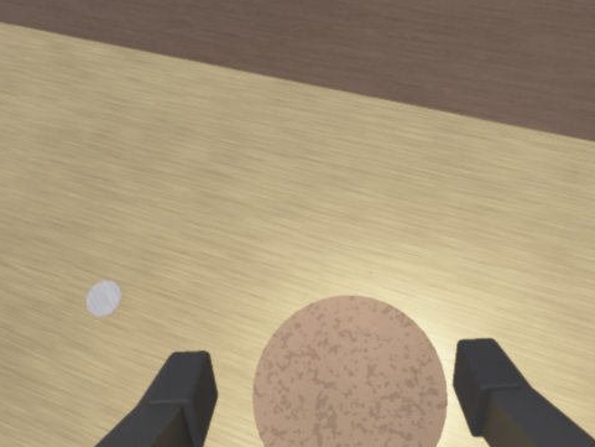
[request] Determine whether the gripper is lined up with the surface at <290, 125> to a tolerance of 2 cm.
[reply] no
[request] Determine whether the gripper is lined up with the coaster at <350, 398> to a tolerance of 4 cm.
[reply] no
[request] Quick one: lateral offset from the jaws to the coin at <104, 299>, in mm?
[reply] Around 129 mm left.
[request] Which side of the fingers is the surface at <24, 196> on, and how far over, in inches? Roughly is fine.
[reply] It comes to 8 in left.
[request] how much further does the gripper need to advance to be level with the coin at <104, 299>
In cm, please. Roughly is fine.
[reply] 12 cm ahead.
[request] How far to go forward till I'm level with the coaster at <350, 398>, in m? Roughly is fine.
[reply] It's 0.06 m.
